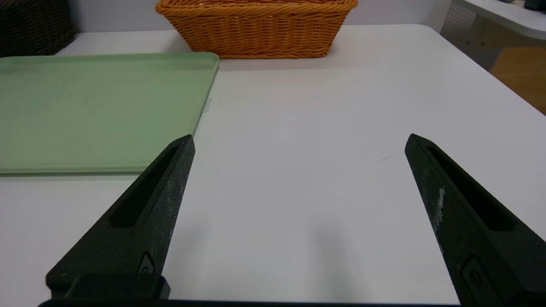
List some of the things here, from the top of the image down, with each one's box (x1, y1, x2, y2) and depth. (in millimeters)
1. orange wicker basket: [156, 0, 358, 58], 406 mm
2. dark brown wicker basket: [0, 0, 76, 57], 433 mm
3. green tray: [0, 52, 218, 174], 339 mm

